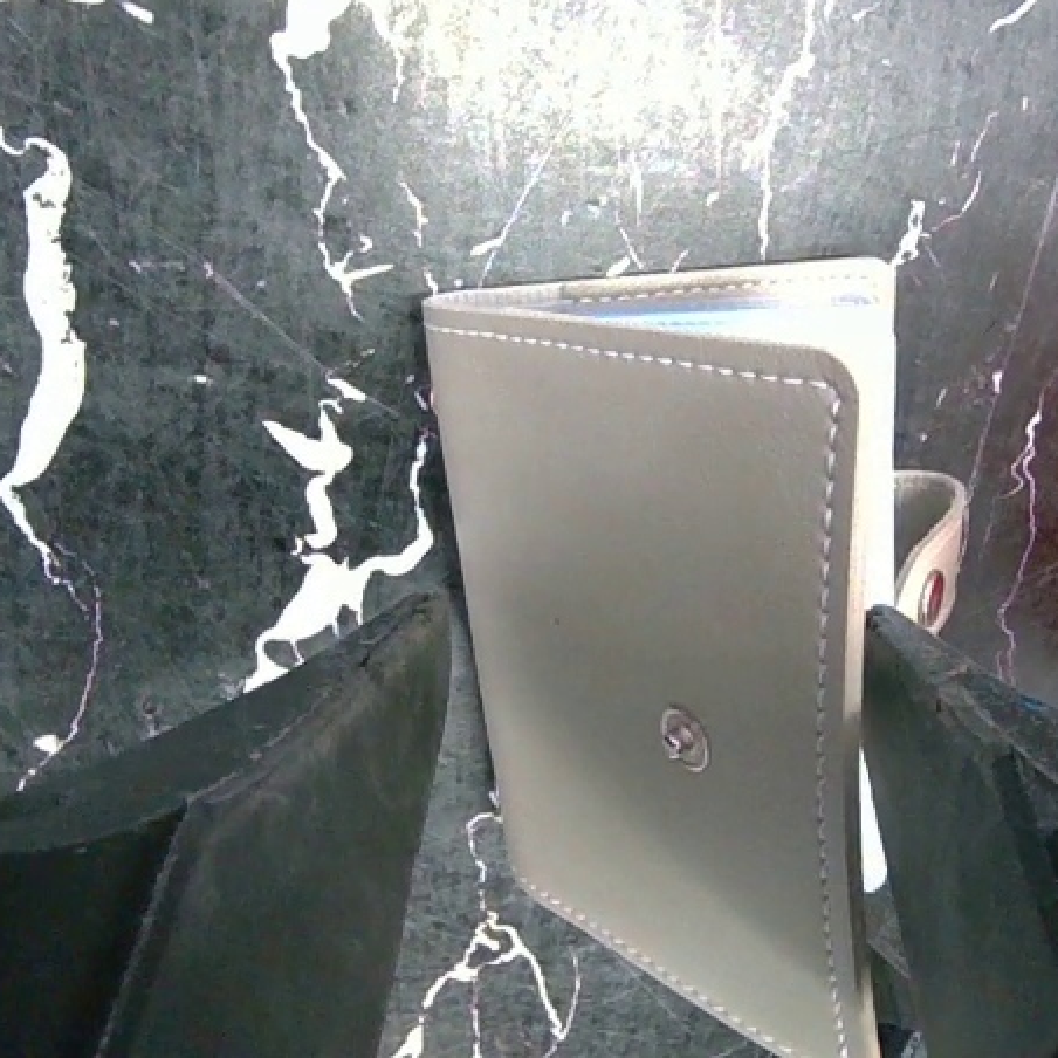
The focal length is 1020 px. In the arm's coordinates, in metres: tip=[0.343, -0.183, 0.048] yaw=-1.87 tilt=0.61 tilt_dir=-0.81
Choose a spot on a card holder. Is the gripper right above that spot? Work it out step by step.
Card holder: at (677, 490)
Where the gripper would land: (646, 626)
Offset right in the image ≈ 0.001 m
Offset up in the image ≈ 0.024 m
Image right, in the arm's axes = (cos(yaw), sin(yaw)) = (cos(-1.87), sin(-1.87)) = (-0.295, -0.956)
Image up, in the arm's axes = (-sin(yaw), cos(yaw)) = (0.956, -0.295)
Move = offset right × image right + offset up × image up = 0.001 × (-0.295, -0.956) + 0.024 × (0.956, -0.295) = (0.023, -0.008) m
New position = tip + move = (0.343, -0.183) + (0.023, -0.008) = (0.366, -0.191) m
Length of the move = √(0.023² + (-0.008)²) = 0.024 m
Lined up (within 0.02 m)? 0.024 ≥ 0.02, so no
